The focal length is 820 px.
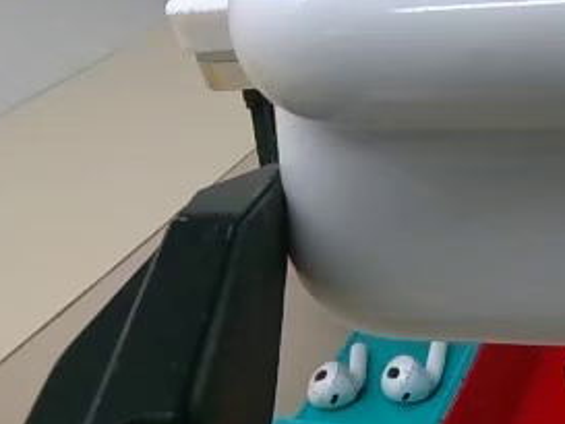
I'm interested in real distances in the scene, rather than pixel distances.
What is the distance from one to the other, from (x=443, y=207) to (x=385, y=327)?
0.019 metres

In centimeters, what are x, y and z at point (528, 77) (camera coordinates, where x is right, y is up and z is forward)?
(2.2, 1.2, 7.1)

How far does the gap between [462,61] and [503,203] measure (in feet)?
0.071

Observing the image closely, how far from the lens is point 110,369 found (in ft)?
0.223

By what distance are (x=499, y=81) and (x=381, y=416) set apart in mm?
200

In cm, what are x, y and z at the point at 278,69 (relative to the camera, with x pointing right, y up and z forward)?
(0.0, 1.3, 7.5)

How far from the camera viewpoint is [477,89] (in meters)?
0.073

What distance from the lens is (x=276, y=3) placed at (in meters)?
0.073

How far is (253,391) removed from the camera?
0.081 meters

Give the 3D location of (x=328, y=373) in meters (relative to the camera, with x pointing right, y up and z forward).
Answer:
(0.015, -0.052, 0.270)

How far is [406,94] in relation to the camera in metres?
0.075

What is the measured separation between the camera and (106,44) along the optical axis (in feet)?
2.960

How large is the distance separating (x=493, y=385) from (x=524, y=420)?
0.017m

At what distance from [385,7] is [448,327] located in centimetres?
4.2

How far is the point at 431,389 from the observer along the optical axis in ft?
0.843

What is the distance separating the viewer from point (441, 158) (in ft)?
0.283

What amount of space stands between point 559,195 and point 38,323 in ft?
1.151

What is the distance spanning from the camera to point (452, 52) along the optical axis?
0.234 feet
